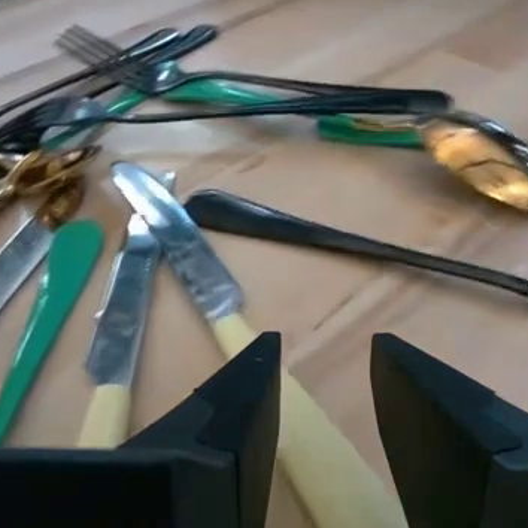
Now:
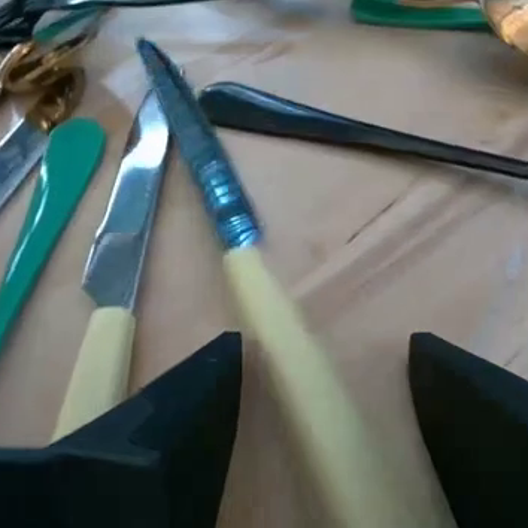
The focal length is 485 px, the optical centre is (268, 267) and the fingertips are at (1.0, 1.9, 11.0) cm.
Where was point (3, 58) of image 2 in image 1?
[14, 165]
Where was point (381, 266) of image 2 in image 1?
[343, 349]
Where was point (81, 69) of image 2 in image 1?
[82, 178]
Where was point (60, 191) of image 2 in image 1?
[63, 284]
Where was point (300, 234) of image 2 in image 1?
[275, 323]
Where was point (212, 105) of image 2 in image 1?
[196, 208]
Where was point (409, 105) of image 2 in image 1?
[364, 210]
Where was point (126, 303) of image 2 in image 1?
[123, 382]
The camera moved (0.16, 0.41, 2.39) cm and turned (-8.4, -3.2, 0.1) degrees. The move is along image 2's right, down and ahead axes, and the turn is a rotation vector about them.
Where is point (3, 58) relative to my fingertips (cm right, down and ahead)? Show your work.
Same point in image 1: (14, 165)
Lens distortion: small
With the camera's turn undone = (14, 165) rotated by (8.4, 3.2, -0.1) degrees = (38, 92)
Disparity in x = 38 - 3 = 35 px
Pixels from centre = 38 - 268 = -230 px
Depth = (focal length * move right - pixels from centre * move ahead) / disparity = (485 * 0.16 - (-230) * 2.39) / 35 = (77.6 - (-549.7)) / 35 = 627.3 / 35 = 17.9 cm
Right of the camera = (x - centre x) * depth / focal length = (3 - 268) * 17.9 / 485 = -9.8 cm
Down from the camera = (y - centre y) * depth / focal length = (58 - 267) * 17.9 / 485 = -7.7 cm
From the fingertips = (right, down, depth) - fingertips = (-9.8, -7.7, 17.9) - (1.0, 1.9, 11.0) = (-10.8, -9.6, 6.9) cm
Would the fingertips close on that exact spot? no
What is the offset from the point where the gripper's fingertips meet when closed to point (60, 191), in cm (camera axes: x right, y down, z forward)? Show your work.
Same point in image 1: (63, 284)
Lens distortion: small
With the camera's turn undone = (63, 284) rotated by (8.4, 3.2, -0.1) degrees = (93, 213)
Disparity in x = 93 - 60 = 33 px
Pixels from centre = 93 - 268 = -175 px
Depth = (focal length * move right - pixels from centre * move ahead) / disparity = (485 * 0.16 - (-175) * 2.39) / 33 = (77.6 - (-418.25)) / 33 = 495.85 / 33 = 15.0 cm
Right of the camera = (x - centre x) * depth / focal length = (60 - 268) * 15.0 / 485 = -6.4 cm
Down from the camera = (y - centre y) * depth / focal length = (191 - 267) * 15.0 / 485 = -2.4 cm
From the fingertips = (right, down, depth) - fingertips = (-6.4, -2.4, 15.0) - (1.0, 1.9, 11.0) = (-7.4, -4.3, 4.0) cm
Would the fingertips close on that exact spot? no
